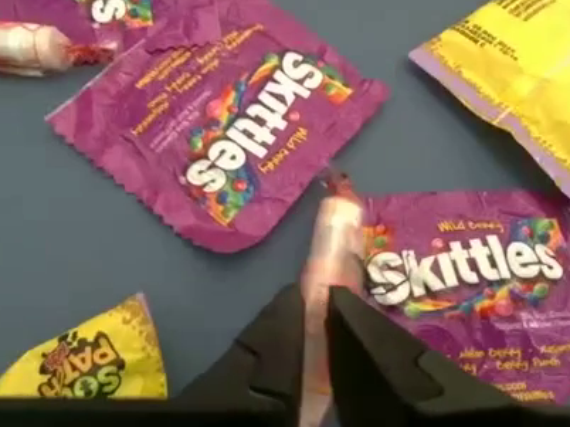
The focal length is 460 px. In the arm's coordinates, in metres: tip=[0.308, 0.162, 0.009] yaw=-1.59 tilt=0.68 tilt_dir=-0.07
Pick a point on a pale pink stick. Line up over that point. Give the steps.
Pale pink stick: at (331, 241)
Going straight down, the gripper lands at: (310, 311)
Gap right in the picture ≈ 0.006 m
Gap up in the picture ≈ 0.017 m
Picture right, in the arm's axes = (cos(yaw), sin(yaw)) = (cos(-1.59), sin(-1.59)) = (-0.019, -1.000)
Picture up, in the arm's axes = (-sin(yaw), cos(yaw)) = (1.000, -0.019)
Move = gap right × picture right + gap up × picture up = 0.006 × (-0.019, -1.000) + 0.017 × (1.000, -0.019) = (0.017, -0.006) m
New position = tip + move = (0.308, 0.162) + (0.017, -0.006) = (0.325, 0.156) m
Distance to move = √(0.017² + (-0.006)²) = 0.018 m
Lined up to begin with (within 0.02 m)? 0.018 < 0.02, so yes
